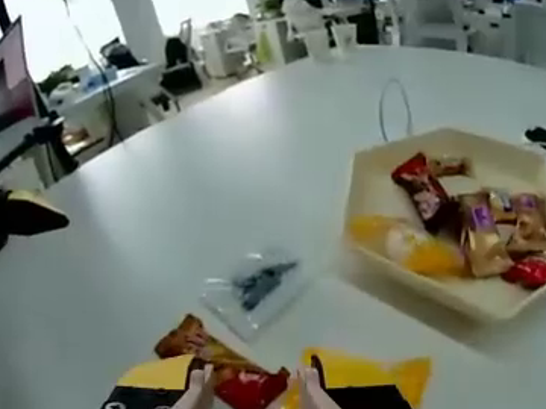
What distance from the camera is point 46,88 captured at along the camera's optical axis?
2.035 meters

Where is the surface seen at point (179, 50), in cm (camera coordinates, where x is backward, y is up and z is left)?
(-212.8, 115.2, 68.2)

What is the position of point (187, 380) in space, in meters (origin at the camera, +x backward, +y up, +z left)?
(-0.081, -0.051, 0.024)

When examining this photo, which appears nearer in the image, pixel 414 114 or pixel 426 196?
pixel 426 196

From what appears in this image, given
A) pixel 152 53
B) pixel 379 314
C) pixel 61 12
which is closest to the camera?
pixel 379 314

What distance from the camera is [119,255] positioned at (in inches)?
11.34

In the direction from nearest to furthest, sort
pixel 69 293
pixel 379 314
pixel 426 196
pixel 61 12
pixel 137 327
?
pixel 379 314, pixel 137 327, pixel 426 196, pixel 69 293, pixel 61 12

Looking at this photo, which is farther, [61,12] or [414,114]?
[61,12]

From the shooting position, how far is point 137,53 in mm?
4080

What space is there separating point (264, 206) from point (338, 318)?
0.143 meters

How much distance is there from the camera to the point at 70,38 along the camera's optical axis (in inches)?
130.78

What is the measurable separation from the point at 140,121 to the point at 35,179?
2145 millimetres

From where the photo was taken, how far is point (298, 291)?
21.4 cm

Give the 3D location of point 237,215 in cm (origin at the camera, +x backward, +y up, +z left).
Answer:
(-30.0, -1.1, 3.3)

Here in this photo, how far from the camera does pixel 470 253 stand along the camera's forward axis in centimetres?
18.4

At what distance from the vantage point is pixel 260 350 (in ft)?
0.597

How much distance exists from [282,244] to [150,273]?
0.379ft

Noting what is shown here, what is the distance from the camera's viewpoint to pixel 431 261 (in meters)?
0.180

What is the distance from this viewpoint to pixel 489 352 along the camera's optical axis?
141 mm

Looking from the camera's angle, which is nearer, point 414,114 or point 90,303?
point 90,303

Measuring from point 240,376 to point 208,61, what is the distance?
478.7 centimetres

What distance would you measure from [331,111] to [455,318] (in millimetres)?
369

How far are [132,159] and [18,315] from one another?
314 mm
